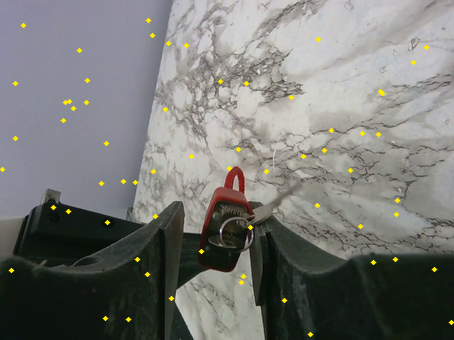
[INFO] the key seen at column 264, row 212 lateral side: right
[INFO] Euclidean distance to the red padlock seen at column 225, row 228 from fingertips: 0.017 m
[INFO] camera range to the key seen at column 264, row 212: 0.122 m
